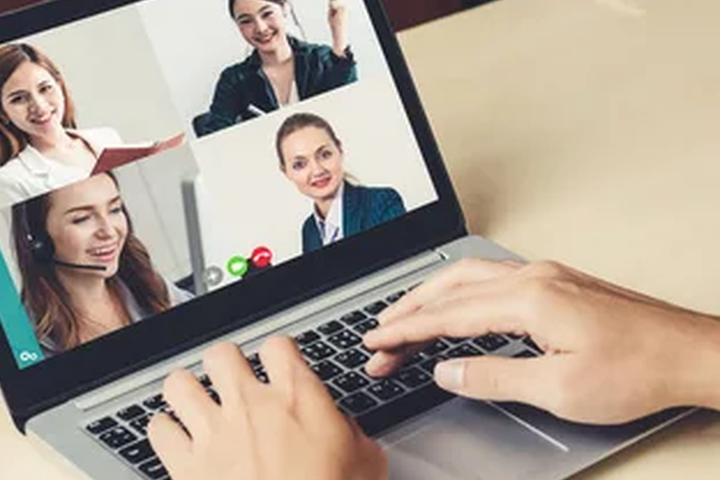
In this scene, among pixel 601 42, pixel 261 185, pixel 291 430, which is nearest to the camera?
pixel 291 430

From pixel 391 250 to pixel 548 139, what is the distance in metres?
0.23

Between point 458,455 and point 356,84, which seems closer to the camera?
point 458,455

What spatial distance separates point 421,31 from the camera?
4.77 feet

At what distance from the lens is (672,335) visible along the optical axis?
0.93m

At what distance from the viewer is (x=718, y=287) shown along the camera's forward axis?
3.52 ft

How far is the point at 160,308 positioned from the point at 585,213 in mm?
334

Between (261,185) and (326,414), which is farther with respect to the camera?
(261,185)

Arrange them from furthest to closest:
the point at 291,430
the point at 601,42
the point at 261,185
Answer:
the point at 601,42 > the point at 261,185 > the point at 291,430

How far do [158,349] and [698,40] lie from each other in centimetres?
64

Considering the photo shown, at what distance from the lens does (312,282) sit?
106cm

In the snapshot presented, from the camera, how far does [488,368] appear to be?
0.93 m

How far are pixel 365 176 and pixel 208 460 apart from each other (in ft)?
0.95

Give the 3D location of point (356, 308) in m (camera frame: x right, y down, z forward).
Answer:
(0.00, 0.04, 1.04)

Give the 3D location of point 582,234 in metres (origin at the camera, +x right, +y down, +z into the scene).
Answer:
(0.16, 0.00, 1.14)

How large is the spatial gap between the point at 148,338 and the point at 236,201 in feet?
0.35

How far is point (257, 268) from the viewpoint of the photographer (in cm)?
104

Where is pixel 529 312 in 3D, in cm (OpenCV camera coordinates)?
(10, 4, 95)

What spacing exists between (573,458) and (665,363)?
78 mm

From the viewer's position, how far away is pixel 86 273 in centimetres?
98

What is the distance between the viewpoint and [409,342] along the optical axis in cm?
97

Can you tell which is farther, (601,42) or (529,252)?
(601,42)

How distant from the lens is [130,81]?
102 cm
